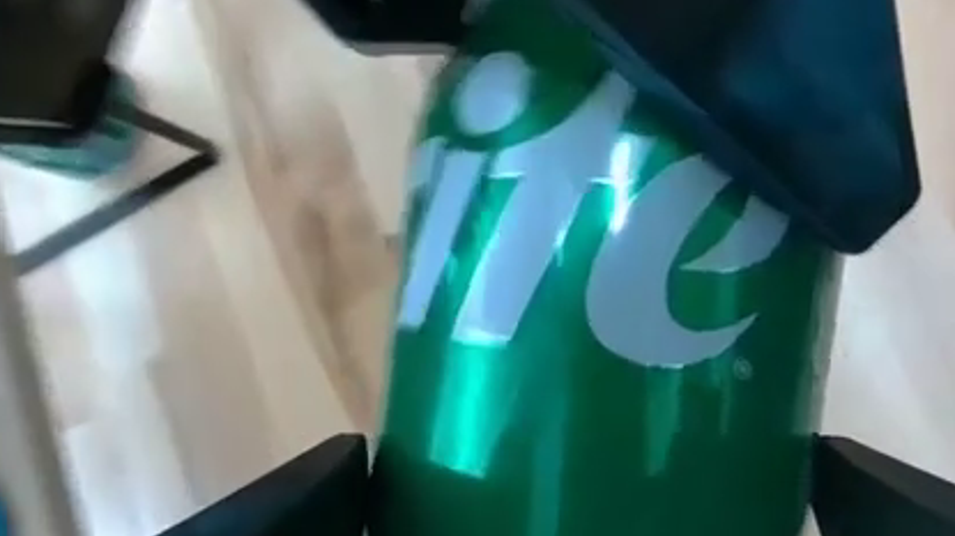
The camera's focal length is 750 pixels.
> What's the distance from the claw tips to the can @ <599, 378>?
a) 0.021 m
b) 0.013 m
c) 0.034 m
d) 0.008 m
c) 0.034 m
